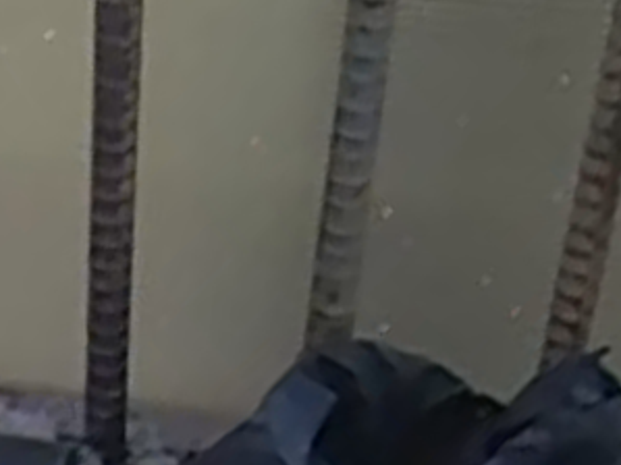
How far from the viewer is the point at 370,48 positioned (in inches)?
27.53

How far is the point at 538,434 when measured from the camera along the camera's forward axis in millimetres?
744

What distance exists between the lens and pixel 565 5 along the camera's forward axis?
0.703 meters

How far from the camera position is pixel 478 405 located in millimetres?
783

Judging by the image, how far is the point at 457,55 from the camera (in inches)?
28.99

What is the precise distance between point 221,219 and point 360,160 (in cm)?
14.9

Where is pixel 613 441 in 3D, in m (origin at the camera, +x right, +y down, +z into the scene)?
(0.128, 0.090, 0.735)

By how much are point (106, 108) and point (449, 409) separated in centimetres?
21.5

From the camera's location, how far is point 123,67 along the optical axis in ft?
2.305

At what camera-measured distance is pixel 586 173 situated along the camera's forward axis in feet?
2.393

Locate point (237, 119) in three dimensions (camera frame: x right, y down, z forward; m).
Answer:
(-0.036, -0.056, 0.824)

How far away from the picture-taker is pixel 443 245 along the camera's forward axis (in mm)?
777

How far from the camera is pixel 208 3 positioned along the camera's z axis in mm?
796

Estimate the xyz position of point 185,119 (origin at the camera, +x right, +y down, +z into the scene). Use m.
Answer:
(-0.063, -0.057, 0.840)

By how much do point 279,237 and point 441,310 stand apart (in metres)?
0.101

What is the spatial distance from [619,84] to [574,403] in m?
0.139
